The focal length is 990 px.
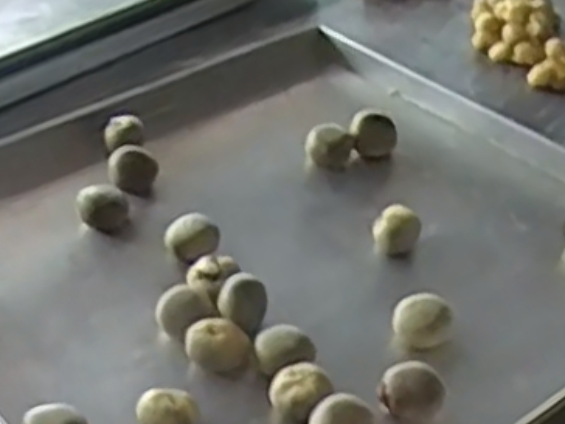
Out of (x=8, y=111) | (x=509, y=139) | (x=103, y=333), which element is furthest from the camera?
(x=8, y=111)

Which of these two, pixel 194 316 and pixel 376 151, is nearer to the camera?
pixel 194 316

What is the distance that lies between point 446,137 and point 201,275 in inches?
10.49

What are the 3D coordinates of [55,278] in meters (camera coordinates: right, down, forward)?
(-0.173, 0.051, 0.751)

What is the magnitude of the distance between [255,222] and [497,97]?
32.7 cm

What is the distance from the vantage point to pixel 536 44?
3.298 ft

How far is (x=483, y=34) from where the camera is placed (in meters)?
1.029

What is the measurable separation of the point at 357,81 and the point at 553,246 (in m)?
0.293

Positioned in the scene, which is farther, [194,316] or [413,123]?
[413,123]

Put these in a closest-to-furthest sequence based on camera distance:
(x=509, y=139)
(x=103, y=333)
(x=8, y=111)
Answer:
(x=103, y=333)
(x=509, y=139)
(x=8, y=111)

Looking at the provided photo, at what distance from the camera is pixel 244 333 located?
68.0 centimetres

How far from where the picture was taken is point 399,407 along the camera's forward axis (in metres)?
0.612

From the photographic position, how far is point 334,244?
0.779 metres

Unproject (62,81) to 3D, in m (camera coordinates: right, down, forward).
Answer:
(-0.213, -0.125, 0.975)

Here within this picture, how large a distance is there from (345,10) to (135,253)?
51.4 centimetres

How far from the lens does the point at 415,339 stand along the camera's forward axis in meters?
0.680

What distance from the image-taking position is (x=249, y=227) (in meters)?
0.779

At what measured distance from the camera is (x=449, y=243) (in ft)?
2.606

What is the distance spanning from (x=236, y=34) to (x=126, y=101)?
0.731 feet

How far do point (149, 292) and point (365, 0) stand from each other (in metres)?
0.560

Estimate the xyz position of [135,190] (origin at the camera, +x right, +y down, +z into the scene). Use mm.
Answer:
(-126, -18, 854)

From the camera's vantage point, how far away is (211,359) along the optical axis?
66.1 cm
